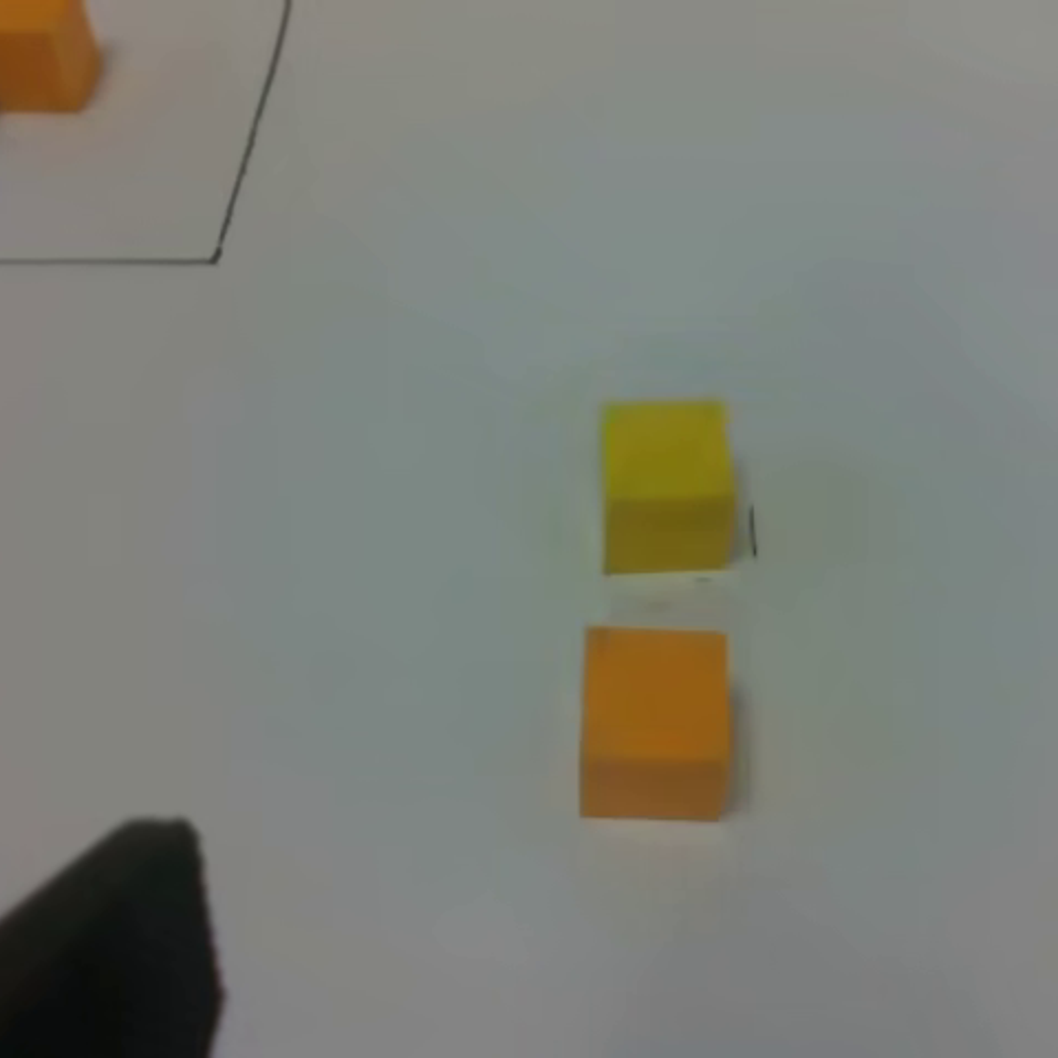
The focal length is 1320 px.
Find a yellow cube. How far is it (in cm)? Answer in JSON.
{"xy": [664, 483], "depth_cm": 40.3}
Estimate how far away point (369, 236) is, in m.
0.534
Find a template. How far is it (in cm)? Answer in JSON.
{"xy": [12, 65], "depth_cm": 55.2}
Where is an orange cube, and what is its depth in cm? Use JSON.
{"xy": [655, 719], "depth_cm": 35.6}
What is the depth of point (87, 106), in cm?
58.4
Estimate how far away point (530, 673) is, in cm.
40.4
